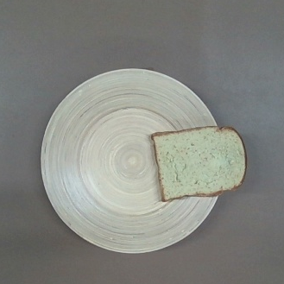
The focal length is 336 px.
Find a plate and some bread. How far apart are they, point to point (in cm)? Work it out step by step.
Plate: at (99, 161), depth ≈ 57.5 cm
Bread: at (200, 163), depth ≈ 53.0 cm
Difference across the image ≈ 16.5 cm
Depth difference = 57.5 - 53.0 = 4.5 cm
Straight-line distance = √(difference across the image² + depth difference²) = √(16.5² + 4.5²) = 17.1 cm
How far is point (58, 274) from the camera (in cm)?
61.2
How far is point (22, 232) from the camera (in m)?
0.604
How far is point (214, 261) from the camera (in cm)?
60.4
